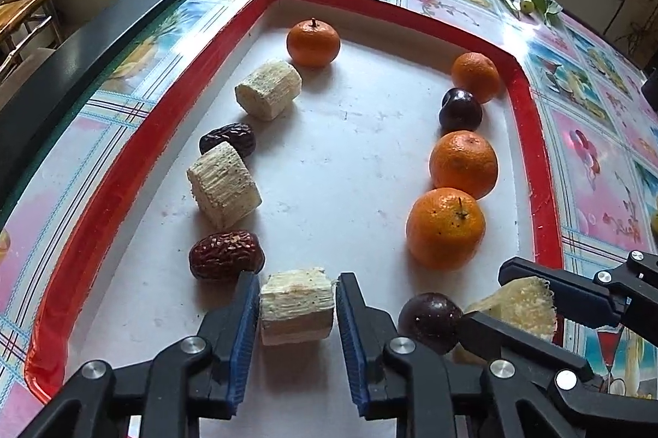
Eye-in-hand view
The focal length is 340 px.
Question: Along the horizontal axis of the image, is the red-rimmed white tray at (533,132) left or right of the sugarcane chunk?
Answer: Right.

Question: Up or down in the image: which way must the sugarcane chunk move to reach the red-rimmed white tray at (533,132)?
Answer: Up.

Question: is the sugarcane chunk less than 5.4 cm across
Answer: Yes.

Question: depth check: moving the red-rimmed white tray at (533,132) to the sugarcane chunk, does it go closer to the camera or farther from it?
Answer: Closer.

